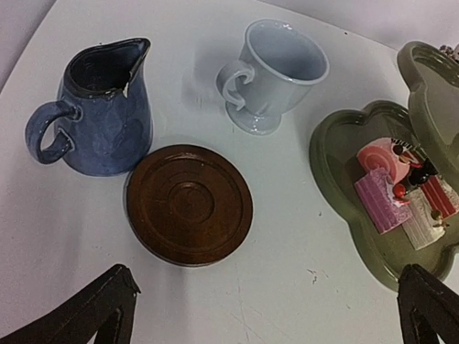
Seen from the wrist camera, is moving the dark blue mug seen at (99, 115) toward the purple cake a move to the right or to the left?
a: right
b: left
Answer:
a: right
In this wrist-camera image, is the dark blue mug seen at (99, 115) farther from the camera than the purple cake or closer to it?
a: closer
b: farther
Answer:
a: closer
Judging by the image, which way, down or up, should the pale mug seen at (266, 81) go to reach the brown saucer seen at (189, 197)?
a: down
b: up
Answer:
a: down
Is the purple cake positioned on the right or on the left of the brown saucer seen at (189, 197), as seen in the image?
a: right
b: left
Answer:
a: right
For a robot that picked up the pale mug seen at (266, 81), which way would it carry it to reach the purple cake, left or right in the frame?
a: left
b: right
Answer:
b: right
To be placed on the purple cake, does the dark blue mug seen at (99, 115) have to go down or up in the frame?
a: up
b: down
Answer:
b: down
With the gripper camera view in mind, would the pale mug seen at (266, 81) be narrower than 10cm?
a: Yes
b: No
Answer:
a: Yes
